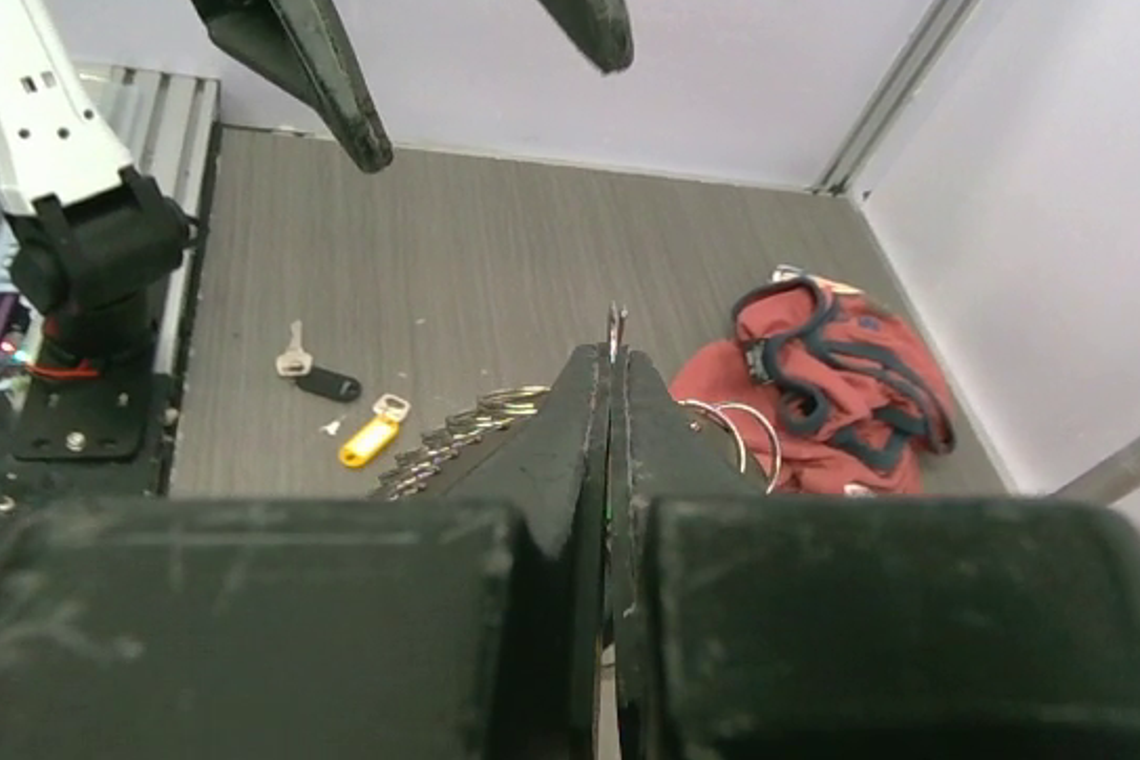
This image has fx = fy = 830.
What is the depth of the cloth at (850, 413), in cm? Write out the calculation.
Physical span ≈ 21.7 cm
Endpoints: (734, 309), (919, 475)
Span in pixels = √((919 - 734)² + (475 - 309)²) = 249 px
Depth = focal length × physical span / span in pixels = 830 × 21.7 / 249 = 72.3 cm
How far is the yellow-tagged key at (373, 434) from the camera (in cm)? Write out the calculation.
Physical span ≈ 6.4 cm
Endpoints: (349, 467), (401, 399)
Span in pixels = √((401 - 349)² + (467 - 399)²) = 86 px
Depth = focal length × physical span / span in pixels = 830 × 6.4 / 86 = 61.8 cm
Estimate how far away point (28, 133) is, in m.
0.444
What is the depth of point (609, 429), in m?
0.117
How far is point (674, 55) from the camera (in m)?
0.879
